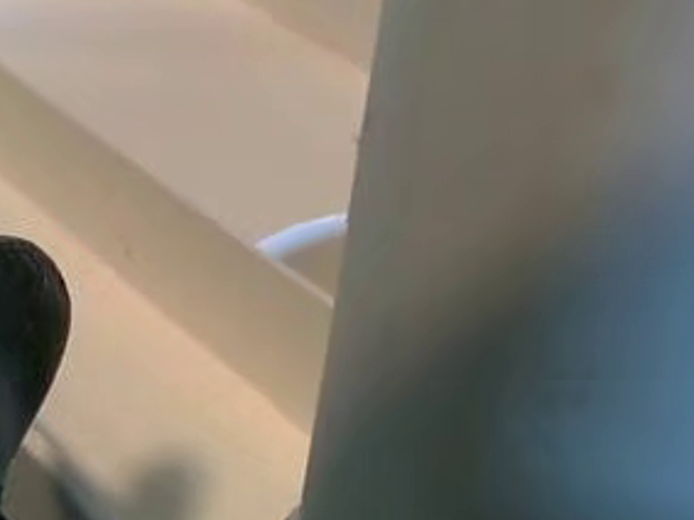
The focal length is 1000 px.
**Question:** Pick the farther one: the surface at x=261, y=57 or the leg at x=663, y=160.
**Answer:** surface at x=261, y=57

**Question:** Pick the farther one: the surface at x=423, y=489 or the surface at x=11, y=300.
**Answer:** surface at x=11, y=300

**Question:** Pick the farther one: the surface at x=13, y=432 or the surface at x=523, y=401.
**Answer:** surface at x=13, y=432

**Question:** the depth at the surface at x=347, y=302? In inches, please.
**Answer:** 2.6

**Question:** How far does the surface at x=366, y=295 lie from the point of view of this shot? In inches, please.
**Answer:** 2.5

